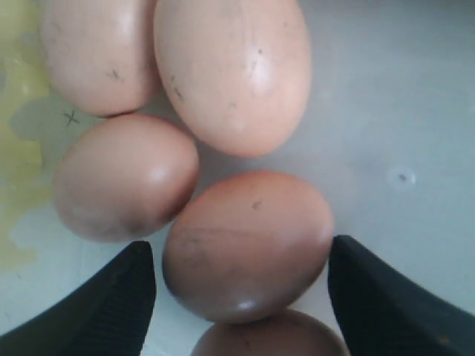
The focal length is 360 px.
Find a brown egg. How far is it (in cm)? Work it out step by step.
Location: (126, 178)
Edge pixels: (73, 230), (176, 127)
Size in pixels = √((176 − 73)² + (230 − 127)²) = 146 px
Physical size ≈ 5.1 cm
Distance = focal length × physical size ÷ size in pixels = 360 × 5.1 ÷ 146 = 12.6 cm
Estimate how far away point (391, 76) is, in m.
0.12
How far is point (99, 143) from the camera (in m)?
0.12
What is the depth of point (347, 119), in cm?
12.6
